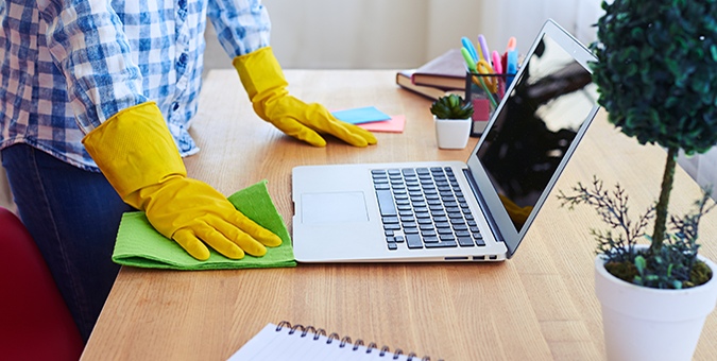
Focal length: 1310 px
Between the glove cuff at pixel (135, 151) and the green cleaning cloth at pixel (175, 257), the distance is 16 centimetres.
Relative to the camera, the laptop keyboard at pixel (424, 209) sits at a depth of 153 centimetres.
